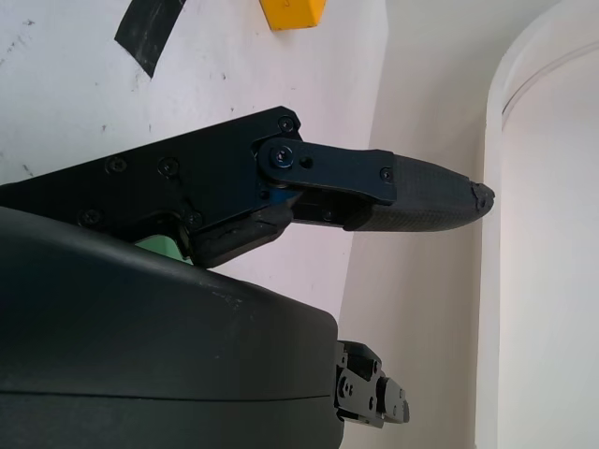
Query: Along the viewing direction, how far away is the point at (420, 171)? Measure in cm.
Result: 9.6 cm
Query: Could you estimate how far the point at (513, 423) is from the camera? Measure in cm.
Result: 53.3 cm
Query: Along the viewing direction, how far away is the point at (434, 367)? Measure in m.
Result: 0.574 m
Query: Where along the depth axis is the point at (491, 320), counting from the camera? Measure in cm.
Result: 48.8 cm
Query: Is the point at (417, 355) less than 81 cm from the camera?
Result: yes
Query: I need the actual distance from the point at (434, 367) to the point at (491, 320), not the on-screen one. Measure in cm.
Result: 13.7 cm
